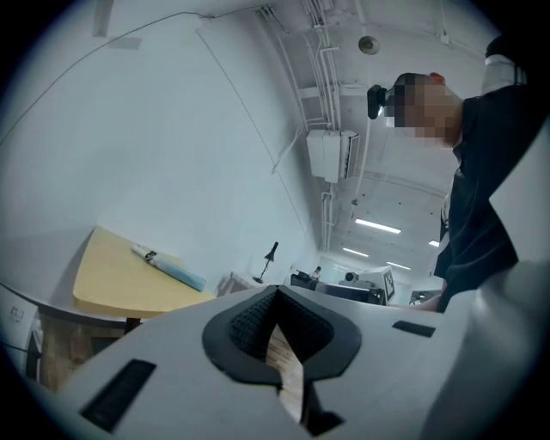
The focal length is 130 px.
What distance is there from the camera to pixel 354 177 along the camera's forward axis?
294.9cm

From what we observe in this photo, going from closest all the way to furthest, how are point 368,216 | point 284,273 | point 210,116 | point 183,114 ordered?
point 183,114
point 210,116
point 284,273
point 368,216

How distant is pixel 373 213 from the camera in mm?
3709

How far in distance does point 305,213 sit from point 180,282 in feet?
10.19

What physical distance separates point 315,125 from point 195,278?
247.4 cm

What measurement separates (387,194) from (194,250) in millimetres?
4089

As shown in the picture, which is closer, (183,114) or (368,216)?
(183,114)

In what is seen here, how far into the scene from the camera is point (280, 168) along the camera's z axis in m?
1.80

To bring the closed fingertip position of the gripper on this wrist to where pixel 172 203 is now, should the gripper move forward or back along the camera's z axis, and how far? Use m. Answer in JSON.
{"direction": "forward", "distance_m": 0.636}

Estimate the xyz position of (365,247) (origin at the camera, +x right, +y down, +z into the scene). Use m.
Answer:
(4.603, 1.378, 5.772)

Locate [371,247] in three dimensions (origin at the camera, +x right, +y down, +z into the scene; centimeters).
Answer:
(492.5, 138.2, 568.1)

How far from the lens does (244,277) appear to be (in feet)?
4.40

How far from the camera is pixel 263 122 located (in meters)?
1.25

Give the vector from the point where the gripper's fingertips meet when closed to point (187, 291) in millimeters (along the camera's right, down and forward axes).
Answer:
(-416, 278, 386)

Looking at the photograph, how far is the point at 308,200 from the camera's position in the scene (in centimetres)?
333.5

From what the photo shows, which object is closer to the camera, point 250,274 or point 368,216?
point 250,274

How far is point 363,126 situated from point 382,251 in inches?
249.38

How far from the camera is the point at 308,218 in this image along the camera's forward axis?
11.992 feet

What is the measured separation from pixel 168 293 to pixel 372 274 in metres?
0.67

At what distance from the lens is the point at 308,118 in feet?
5.80

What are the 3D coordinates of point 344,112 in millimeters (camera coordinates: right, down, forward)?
(1138, -1799, 1620)

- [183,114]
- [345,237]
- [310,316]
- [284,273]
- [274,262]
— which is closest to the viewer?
[310,316]

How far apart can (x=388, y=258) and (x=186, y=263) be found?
7.98 meters

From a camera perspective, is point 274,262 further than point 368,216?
No

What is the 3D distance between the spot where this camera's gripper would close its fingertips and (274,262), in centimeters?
240.1

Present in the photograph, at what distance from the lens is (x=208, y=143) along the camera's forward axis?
2.764ft

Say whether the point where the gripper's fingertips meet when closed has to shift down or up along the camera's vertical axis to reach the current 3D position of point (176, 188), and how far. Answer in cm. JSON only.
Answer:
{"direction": "up", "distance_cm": 27.4}
